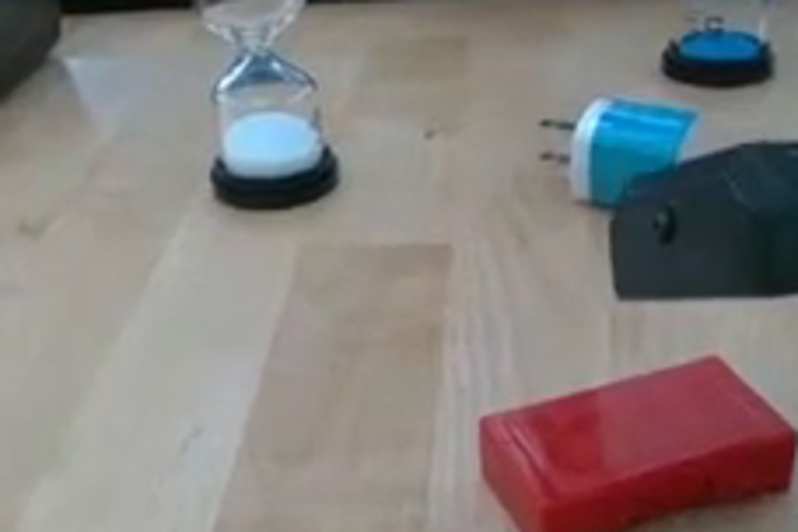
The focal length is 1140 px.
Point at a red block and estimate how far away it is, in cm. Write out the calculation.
Pixel: (666, 442)
Opposite edges: (495, 491), (779, 415)
Size in the image = sqrt((779 - 495)**2 + (491 - 415)**2) = 294 px
Real size ~ 6.5 cm
Depth = focal length * real size / size in the image = 1140 * 6.5 / 294 = 25.2 cm
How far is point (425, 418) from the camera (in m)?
0.285
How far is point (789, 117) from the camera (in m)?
0.428
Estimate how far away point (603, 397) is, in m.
0.258
